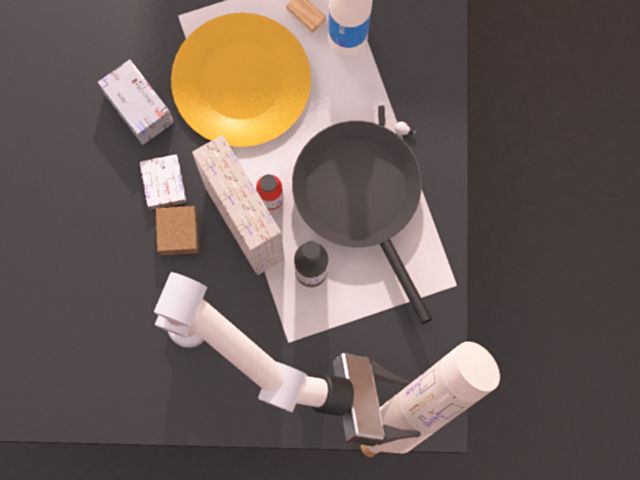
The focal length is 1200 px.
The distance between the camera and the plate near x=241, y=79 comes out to 2.29 m.
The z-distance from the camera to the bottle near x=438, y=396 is 1.93 m.
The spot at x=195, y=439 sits 2.17 m from the camera.
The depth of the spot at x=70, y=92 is 2.29 m.
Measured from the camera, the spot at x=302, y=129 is 2.28 m away.
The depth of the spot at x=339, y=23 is 2.16 m.
